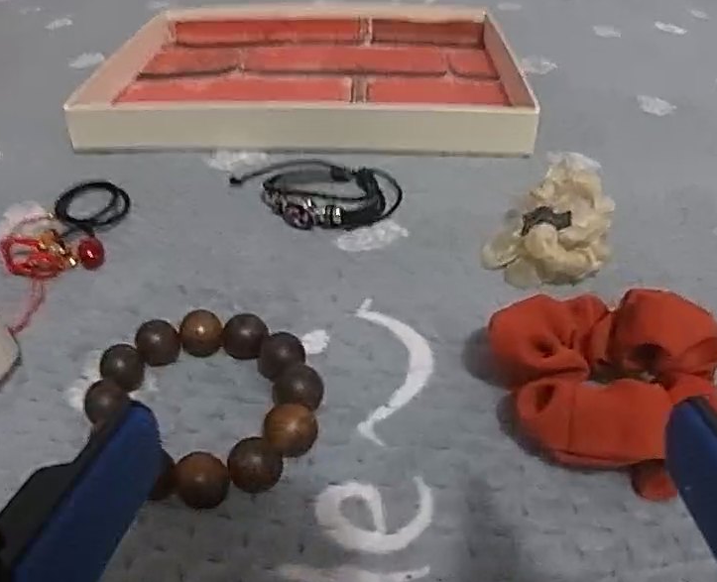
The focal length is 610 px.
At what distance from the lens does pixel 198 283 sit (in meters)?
0.294

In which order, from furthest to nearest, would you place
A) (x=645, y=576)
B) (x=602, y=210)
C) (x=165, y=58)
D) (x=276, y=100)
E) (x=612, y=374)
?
1. (x=165, y=58)
2. (x=276, y=100)
3. (x=602, y=210)
4. (x=612, y=374)
5. (x=645, y=576)

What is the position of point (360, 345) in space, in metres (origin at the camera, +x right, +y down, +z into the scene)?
(0.001, 0.023, 0.261)

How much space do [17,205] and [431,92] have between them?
12.69 inches

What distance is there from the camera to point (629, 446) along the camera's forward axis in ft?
0.614

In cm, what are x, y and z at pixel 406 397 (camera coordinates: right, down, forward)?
(1.8, 4.2, 23.9)

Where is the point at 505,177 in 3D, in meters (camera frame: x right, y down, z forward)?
(0.092, -0.070, 0.371)

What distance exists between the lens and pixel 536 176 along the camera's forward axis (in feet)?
1.216

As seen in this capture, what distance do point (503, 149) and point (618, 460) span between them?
0.251 m

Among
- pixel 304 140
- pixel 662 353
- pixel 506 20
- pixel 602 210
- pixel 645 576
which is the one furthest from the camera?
pixel 506 20

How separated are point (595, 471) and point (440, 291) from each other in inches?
4.50

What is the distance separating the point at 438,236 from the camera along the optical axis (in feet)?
1.057

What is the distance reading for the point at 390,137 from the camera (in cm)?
38.8

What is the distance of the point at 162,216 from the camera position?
1.114 feet

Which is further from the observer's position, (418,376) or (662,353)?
(418,376)

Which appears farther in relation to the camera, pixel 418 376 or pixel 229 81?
pixel 229 81

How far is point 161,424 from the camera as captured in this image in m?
0.226

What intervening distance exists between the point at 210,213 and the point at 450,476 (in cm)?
20.7

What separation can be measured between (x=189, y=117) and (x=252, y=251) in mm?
131

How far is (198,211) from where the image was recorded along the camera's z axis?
343mm

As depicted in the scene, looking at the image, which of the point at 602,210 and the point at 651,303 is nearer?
the point at 651,303

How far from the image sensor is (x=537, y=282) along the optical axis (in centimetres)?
28.6

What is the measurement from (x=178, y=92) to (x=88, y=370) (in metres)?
0.303
